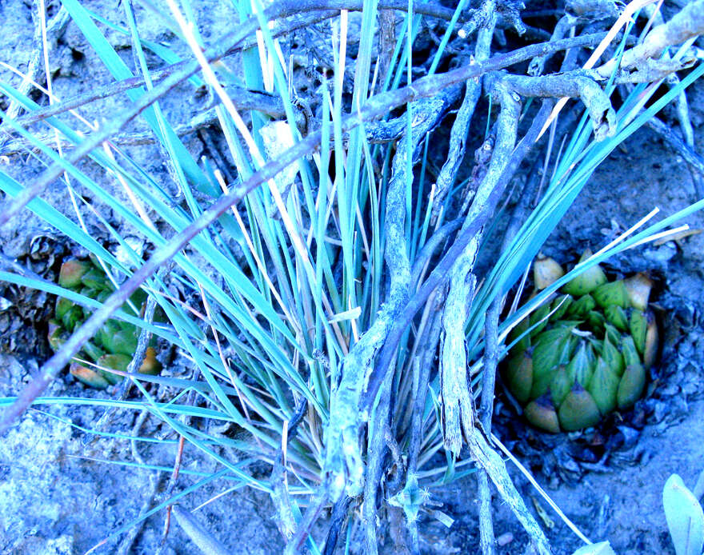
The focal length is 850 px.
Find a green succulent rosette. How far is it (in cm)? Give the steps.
Location: (582, 348)
Edge pixels: (537, 426), (636, 274)
Apparent size = √((636 - 537)² + (426 - 274)²) = 181 px
True size ≈ 5.3 cm
Distance = focal length × true size / apparent size = 850 × 5.3 / 181 = 24.9 cm
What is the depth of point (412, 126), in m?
0.216
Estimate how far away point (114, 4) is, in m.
0.265
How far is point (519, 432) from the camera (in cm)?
25.1
